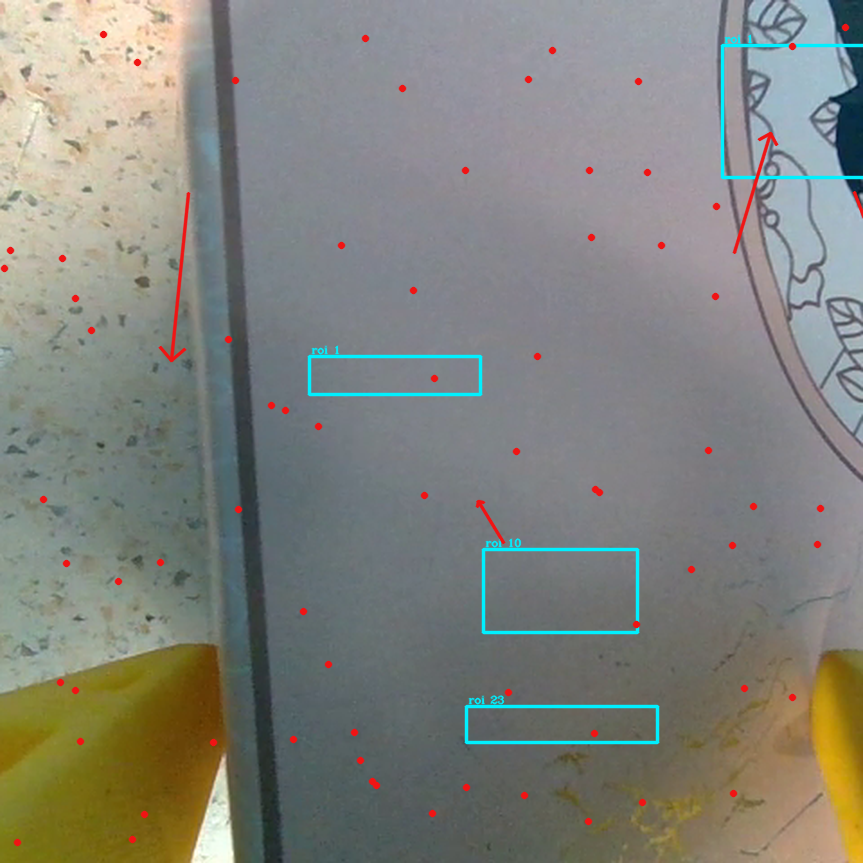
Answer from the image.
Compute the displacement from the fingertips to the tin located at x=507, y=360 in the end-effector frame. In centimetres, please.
left: 0 cm, up: 4 cm, forward: 1 cm
